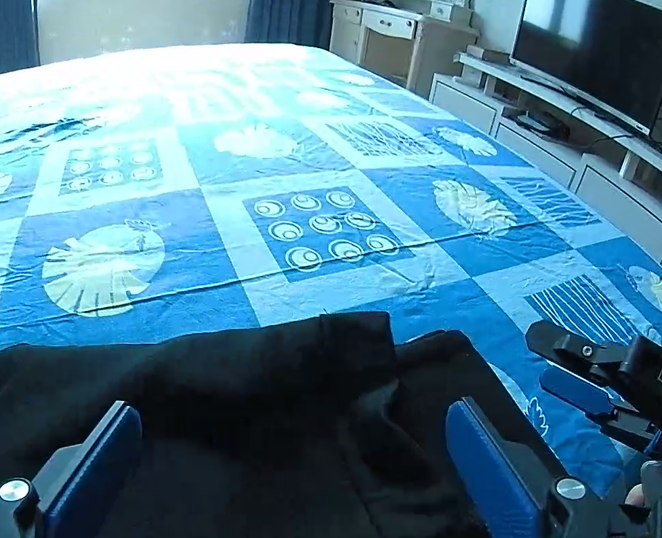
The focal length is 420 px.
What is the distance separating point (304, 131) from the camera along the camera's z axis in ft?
2.279

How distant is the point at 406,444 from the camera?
0.757 feet

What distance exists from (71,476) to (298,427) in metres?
0.173

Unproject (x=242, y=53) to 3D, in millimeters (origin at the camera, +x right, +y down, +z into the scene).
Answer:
(-293, -754, 1287)

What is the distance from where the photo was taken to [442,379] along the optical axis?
0.269 m

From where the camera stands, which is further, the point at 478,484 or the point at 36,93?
the point at 36,93

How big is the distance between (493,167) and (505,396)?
1.879 feet

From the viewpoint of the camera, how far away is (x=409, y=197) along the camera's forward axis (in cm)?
54.5

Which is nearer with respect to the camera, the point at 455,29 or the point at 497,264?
the point at 497,264

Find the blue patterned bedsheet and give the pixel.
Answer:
(187,328)

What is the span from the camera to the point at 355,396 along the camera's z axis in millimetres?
249

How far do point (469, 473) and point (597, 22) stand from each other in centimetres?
198.5

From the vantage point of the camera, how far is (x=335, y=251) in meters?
0.417

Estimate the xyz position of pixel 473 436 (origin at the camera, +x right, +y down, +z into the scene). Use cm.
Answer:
(3.8, 4.2, 9.6)

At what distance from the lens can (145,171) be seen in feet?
1.672

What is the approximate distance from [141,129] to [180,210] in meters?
0.300

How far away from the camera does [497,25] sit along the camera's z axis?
203.7cm

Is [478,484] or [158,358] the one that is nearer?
[478,484]
